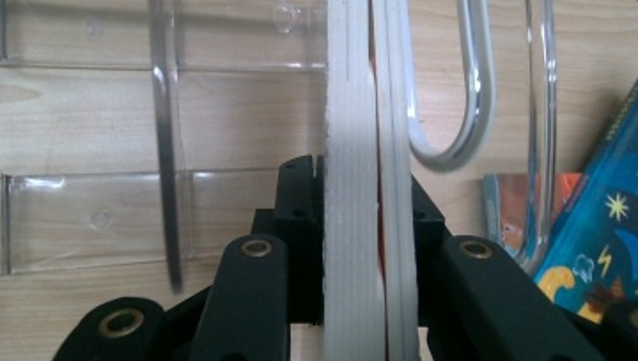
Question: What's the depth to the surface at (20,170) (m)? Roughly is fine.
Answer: It's roughly 0.18 m from the lens.

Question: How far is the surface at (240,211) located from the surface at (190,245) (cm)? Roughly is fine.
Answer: Straight line: 3 cm.

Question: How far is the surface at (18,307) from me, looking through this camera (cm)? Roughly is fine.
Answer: Looks like 18 cm.

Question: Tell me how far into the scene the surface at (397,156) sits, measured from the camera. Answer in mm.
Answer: Somewhere near 78 mm.

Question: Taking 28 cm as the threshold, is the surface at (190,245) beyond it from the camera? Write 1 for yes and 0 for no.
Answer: 0

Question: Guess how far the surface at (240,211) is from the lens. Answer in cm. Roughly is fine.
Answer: Somewhere near 21 cm.

